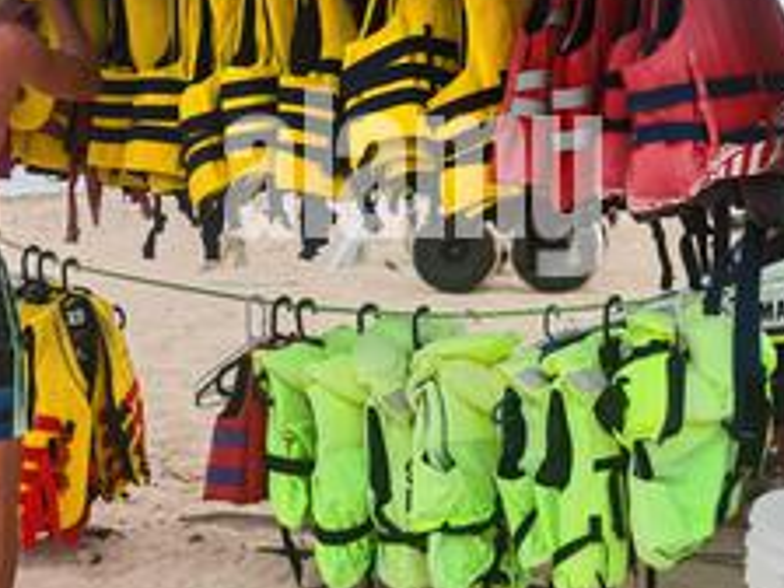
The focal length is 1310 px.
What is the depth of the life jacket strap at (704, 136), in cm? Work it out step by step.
Endpoints: (632, 133), (768, 133)
True size ≈ 34.4 cm
Size in pixels = 768 - 632 = 136 px
Depth = focal length × true size / size in pixels = 1310 × 34.4 / 136 = 331.4 cm
